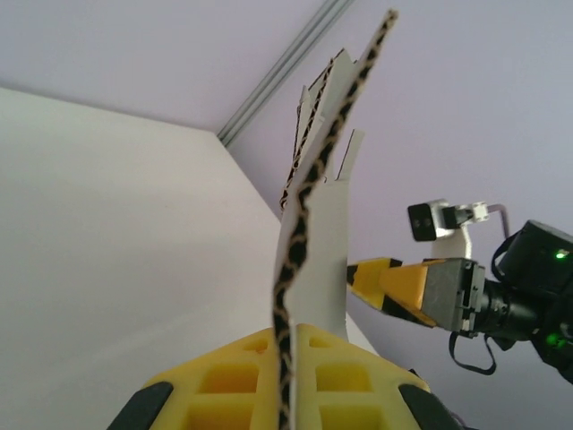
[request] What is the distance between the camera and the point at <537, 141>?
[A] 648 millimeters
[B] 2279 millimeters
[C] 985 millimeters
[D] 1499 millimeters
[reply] [A]
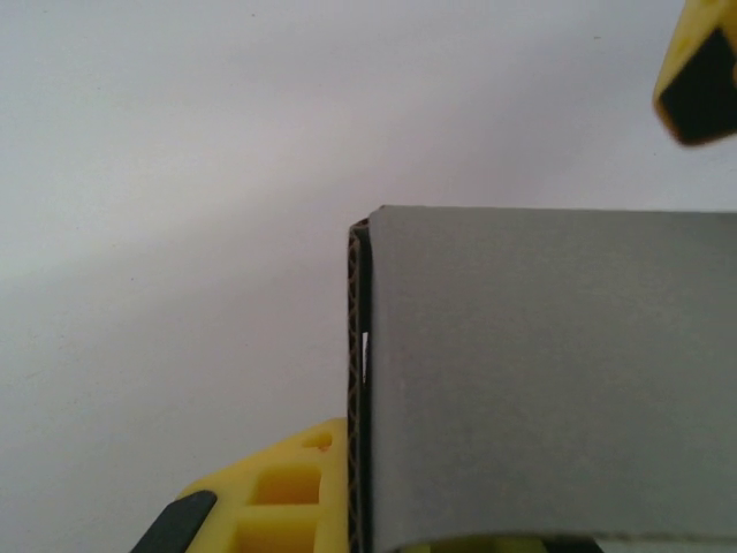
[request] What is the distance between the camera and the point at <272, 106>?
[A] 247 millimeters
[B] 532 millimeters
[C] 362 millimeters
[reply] [A]
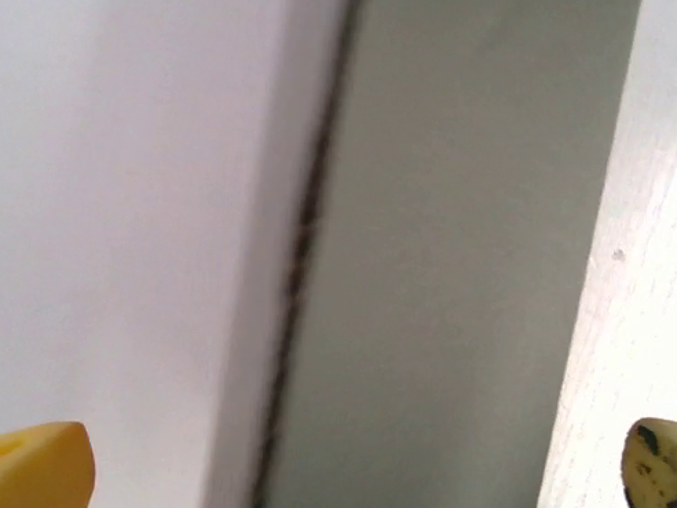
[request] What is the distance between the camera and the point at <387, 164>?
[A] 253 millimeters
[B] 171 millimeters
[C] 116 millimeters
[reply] [B]
